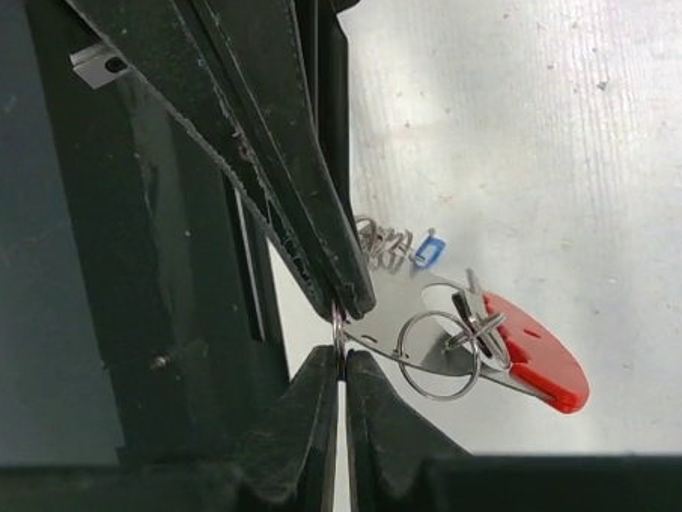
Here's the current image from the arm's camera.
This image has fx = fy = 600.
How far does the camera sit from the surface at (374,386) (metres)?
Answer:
0.111 metres
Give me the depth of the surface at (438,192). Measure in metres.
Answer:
0.374 metres
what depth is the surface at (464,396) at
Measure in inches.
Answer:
15.2 inches
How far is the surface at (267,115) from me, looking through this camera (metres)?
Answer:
0.110 metres
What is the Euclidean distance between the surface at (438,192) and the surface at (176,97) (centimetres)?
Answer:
28.1 centimetres
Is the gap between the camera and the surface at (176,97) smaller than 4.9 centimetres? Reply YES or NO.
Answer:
NO
